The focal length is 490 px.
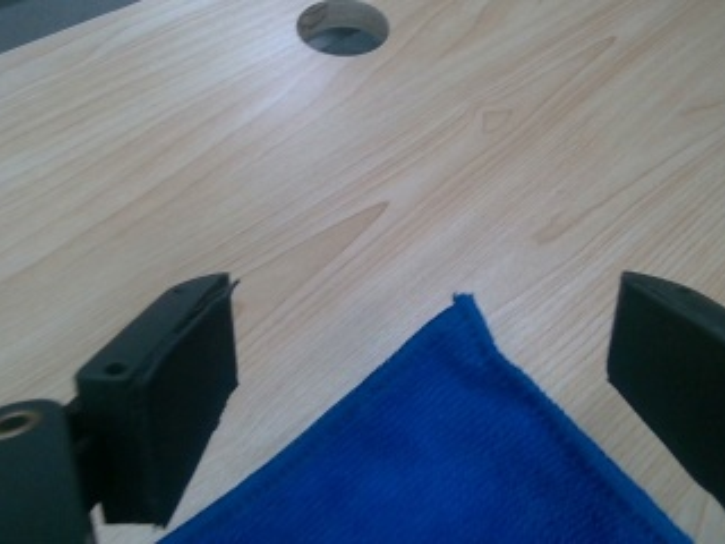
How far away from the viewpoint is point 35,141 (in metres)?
0.214

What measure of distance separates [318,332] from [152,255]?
0.234 feet

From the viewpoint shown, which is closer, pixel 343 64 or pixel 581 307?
pixel 581 307

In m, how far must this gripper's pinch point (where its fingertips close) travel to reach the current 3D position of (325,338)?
0.067

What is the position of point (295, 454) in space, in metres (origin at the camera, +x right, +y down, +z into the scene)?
(-0.021, 0.056, 0.152)

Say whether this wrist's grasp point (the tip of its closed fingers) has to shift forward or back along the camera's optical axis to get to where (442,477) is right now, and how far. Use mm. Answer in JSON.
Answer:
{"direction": "forward", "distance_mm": 37}

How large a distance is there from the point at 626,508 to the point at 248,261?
0.151 metres

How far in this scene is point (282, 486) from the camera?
147 mm

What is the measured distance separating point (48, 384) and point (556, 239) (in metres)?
0.192

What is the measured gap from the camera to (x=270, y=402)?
0.162 meters

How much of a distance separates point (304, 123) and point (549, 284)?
128mm

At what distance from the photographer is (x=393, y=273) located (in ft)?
0.617

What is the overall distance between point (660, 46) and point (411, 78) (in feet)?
0.474

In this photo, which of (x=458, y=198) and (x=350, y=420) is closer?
(x=350, y=420)

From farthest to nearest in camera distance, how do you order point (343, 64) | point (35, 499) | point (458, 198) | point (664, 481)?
point (343, 64) → point (458, 198) → point (664, 481) → point (35, 499)

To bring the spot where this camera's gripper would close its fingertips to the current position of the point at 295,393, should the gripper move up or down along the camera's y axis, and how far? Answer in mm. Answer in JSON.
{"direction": "down", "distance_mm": 33}

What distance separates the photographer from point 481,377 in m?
0.167

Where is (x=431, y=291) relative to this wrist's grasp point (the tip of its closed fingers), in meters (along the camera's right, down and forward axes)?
(0.015, 0.000, 0.071)

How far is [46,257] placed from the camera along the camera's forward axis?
0.609 ft

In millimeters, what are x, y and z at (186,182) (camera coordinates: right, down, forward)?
(-73, -37, 206)

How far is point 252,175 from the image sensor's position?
0.209 meters

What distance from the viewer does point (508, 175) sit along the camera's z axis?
0.215m

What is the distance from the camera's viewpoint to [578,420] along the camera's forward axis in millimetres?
162

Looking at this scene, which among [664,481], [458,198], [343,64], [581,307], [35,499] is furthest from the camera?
[343,64]

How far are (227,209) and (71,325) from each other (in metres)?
0.070

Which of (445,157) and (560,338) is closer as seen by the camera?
(560,338)

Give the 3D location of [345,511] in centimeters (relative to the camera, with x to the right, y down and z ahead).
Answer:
(-0.5, 7.1, 14.5)
